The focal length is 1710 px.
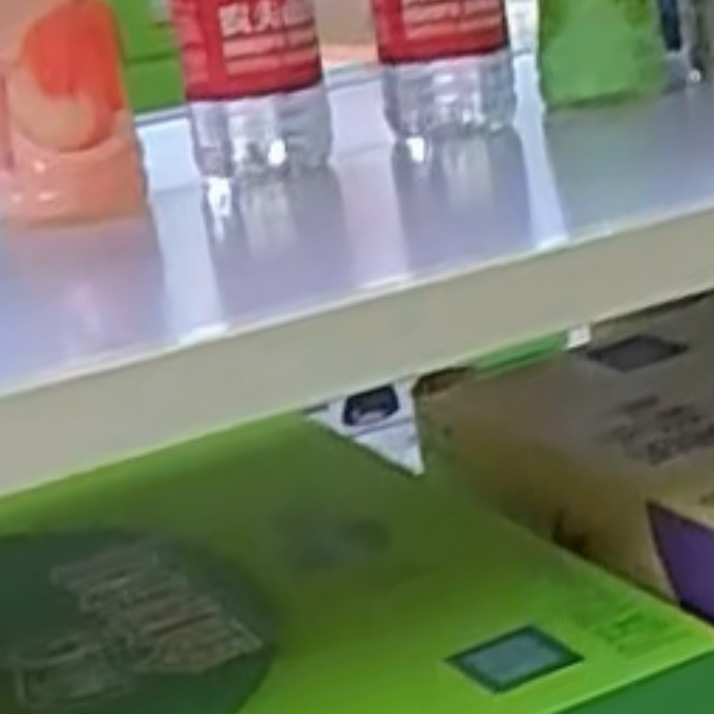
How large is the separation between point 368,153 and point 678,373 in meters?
0.22

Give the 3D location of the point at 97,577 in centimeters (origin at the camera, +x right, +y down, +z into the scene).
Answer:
(-11.8, 10.1, 79.4)

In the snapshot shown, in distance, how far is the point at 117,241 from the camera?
0.73m

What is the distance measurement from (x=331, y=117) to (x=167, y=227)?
0.09m

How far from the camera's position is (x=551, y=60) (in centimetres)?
83.8

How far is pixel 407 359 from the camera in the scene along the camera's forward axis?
0.54 metres

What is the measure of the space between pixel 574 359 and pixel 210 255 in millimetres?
234

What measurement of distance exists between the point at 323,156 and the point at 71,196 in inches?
4.61

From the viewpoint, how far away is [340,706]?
25.46 inches

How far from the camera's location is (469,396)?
0.92 m

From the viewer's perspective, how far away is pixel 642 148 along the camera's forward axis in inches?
34.75

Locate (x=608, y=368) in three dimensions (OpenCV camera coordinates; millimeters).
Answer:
(136, 6, 921)

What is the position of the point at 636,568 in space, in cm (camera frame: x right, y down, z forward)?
(12.2, 9.3, 74.1)

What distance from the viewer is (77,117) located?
71.1cm

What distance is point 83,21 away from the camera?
0.72m

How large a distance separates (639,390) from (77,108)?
1.076 ft

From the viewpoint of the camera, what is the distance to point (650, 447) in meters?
0.80
